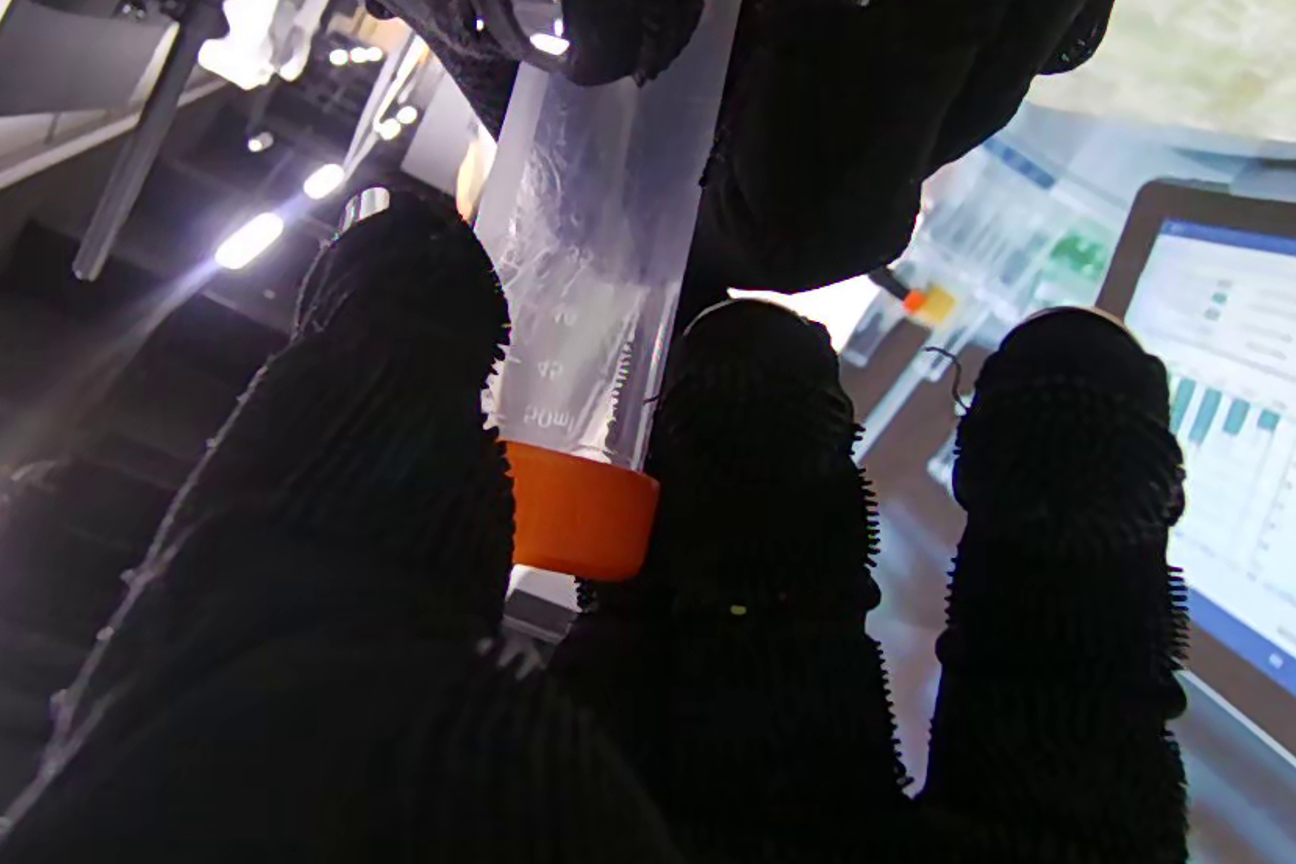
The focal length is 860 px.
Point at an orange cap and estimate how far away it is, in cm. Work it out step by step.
Pixel: (587, 500)
Endpoints: (559, 571), (584, 459)
Size in pixels = sqrt((584 - 559)**2 + (571 - 459)**2) = 115 px
Actual size ~ 1.5 cm
Depth = focal length * actual size / size in pixels = 860 * 1.5 / 115 = 11.2 cm
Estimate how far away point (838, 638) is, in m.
0.118
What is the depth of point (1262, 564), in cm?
60.1
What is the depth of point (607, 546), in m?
0.117
